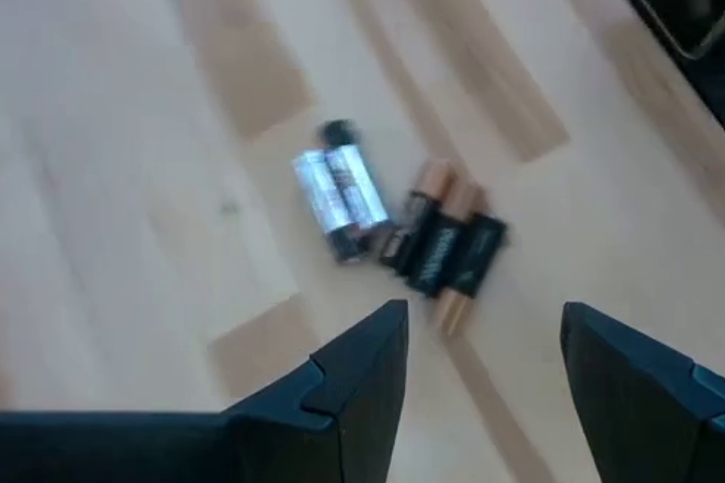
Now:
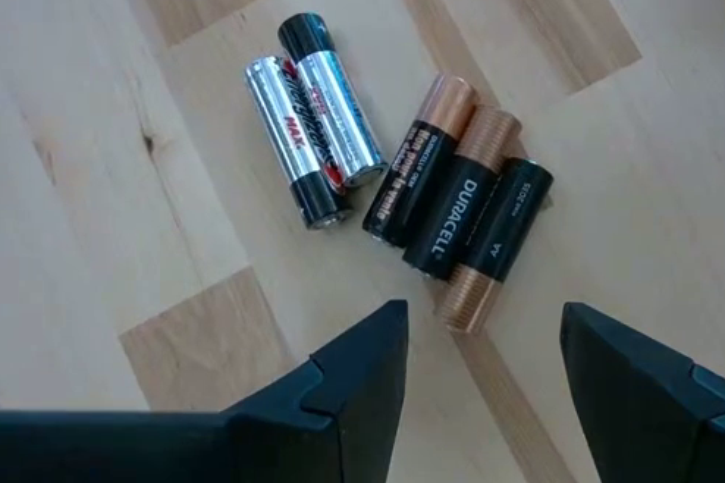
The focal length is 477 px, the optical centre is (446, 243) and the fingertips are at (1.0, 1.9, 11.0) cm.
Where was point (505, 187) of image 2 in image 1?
[473, 233]
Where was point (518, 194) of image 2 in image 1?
[483, 238]
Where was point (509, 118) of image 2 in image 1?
[477, 186]
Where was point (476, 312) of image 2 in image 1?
[455, 320]
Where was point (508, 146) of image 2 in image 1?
[476, 205]
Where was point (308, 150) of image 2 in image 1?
[338, 212]
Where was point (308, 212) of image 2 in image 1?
[338, 253]
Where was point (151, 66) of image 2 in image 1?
[232, 156]
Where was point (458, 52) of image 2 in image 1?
[442, 140]
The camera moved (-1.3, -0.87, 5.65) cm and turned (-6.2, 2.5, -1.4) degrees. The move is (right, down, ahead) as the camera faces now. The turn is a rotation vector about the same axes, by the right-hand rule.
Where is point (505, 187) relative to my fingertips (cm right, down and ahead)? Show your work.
In image 1: (473, 233)
Lens distortion: small
Corrected for the turn = (473, 233) rotated by (6.2, -2.5, 1.4) degrees = (453, 182)
Disparity in x = 453 - 505 = -52 px
Pixels from centre = 453 - 446 = 7 px
Depth = (focal length × move right - pixels from centre × move ahead) / disparity = (477 × (-1.3) - 7 × 5.65) / (-52) = (-620.1 - 39.55) / (-52) = -659.65 / (-52) = 12.7 cm
Right of the camera = (x - centre x) × depth / focal length = (505 - 446) × 12.7 / 477 = 1.6 cm
Down from the camera = (y - centre y) × depth / focal length = (187 - 243) × 12.7 / 477 = -1.5 cm
Offset = (right, down, depth) - fingertips = (1.6, -1.5, 12.7) - (1.0, 1.9, 11.0) = (0.6, -3.4, 1.7) cm
Would the fingertips close on that exact spot? no
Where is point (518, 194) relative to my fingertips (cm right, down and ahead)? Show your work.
In image 1: (483, 238)
Lens distortion: small
Corrected for the turn = (483, 238) rotated by (6.2, -2.5, 1.4) degrees = (463, 187)
Disparity in x = 463 - 518 = -55 px
Pixels from centre = 463 - 446 = 17 px
Depth = (focal length × move right - pixels from centre × move ahead) / disparity = (477 × (-1.3) - 17 × 5.65) / (-55) = (-620.1 - 96.05) / (-55) = -716.15 / (-55) = 13.0 cm
Right of the camera = (x - centre x) × depth / focal length = (518 - 446) × 13.0 / 477 = 2.0 cm
Down from the camera = (y - centre y) × depth / focal length = (194 - 243) × 13.0 / 477 = -1.3 cm
Offset = (right, down, depth) - fingertips = (2.0, -1.3, 13.0) - (1.0, 1.9, 11.0) = (1.0, -3.2, 2.0) cm
Would the fingertips close on that exact spot? no
